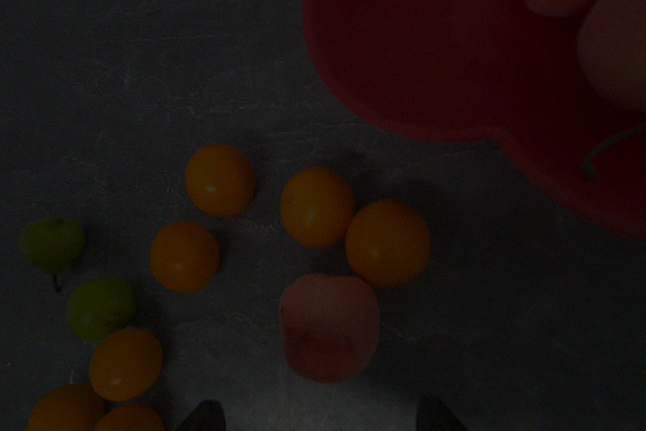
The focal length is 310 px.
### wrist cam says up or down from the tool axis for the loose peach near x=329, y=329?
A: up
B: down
A

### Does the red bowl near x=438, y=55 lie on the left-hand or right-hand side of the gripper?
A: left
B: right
B

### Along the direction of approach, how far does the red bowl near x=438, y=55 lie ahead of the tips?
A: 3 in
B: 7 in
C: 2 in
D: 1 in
A

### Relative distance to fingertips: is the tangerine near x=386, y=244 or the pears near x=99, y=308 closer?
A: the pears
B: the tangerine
B

